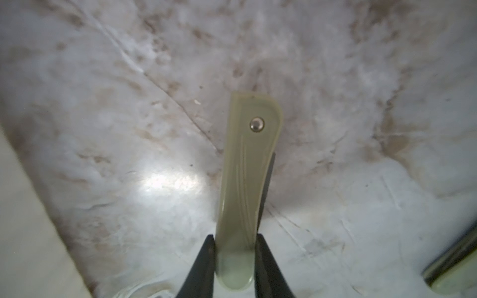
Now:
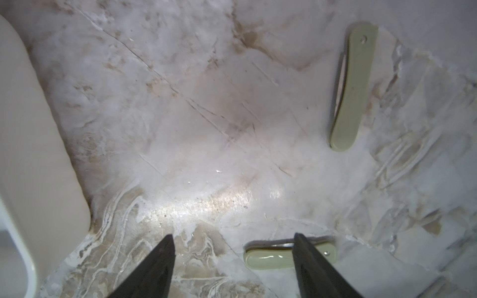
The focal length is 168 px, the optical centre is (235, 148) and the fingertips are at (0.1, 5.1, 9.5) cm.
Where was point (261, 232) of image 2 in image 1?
out of view
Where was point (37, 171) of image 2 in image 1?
out of view
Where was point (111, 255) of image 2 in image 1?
out of view
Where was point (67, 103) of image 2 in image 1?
[63, 174]
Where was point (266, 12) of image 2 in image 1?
[442, 113]
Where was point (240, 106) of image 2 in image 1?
[337, 223]
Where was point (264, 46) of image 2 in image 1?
[410, 160]
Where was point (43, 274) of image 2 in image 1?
out of view
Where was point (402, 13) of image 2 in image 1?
out of view
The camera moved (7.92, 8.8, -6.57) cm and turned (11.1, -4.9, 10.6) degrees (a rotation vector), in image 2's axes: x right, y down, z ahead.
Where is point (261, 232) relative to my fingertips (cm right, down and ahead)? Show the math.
In image 1: out of view, so can't triangulate
Depth ≈ 18.4 cm
Right of the camera ≈ 2.9 cm
Down from the camera ≈ 8.6 cm
Offset = (right, down, depth) - fingertips = (2.9, 8.6, 18.4) - (0.1, 5.1, 9.5) = (2.8, 3.5, 8.9) cm
Would the fingertips close on that exact spot? no
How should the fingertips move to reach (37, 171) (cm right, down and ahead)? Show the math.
In image 1: out of view, so can't triangulate
Depth ≈ 13.1 cm
Right of the camera ≈ -15.6 cm
Down from the camera ≈ 1.7 cm
Offset = (right, down, depth) - fingertips = (-15.6, 1.7, 13.1) - (0.1, 5.1, 9.5) = (-15.7, -3.4, 3.6) cm
Would the fingertips close on that exact spot? no
